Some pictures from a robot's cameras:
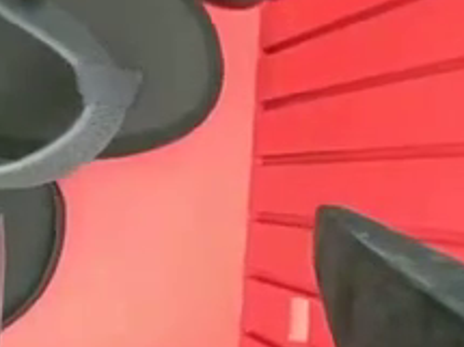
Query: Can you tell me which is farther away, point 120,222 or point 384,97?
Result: Point 120,222, I'd say.
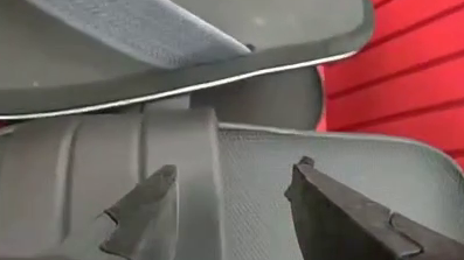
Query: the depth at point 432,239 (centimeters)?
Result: Point 432,239 sits about 6.6 centimetres away.
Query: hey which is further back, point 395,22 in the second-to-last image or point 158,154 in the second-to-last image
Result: Point 158,154 in the second-to-last image, by depth.
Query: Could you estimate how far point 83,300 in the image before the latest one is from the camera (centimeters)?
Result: Close to 37.4 centimetres.
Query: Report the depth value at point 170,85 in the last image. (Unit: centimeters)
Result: Depth: 17.3 centimetres.
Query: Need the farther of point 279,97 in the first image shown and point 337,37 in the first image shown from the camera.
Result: Point 279,97 in the first image shown is farther.
